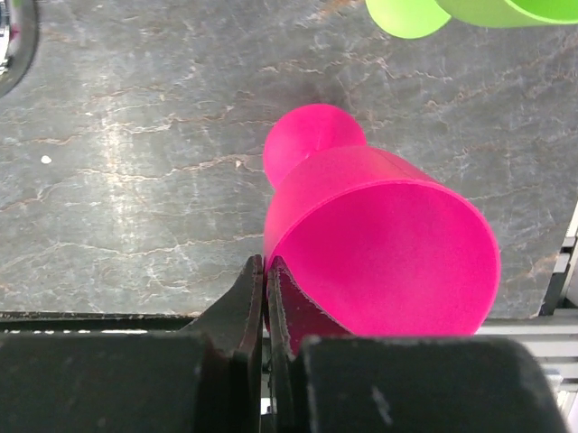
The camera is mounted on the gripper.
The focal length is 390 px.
What's the depth of the point at (294, 72) in this frame? In inches, please. Number only.
=> 11.9
Find how much deeper the point at (547, 255) is than the point at (88, 70) in this image. In inches, please. Number only.
=> 3.6
Report the point-to-point distance between the point at (547, 255) and the point at (294, 72). In inches, please. Number only.
=> 11.6
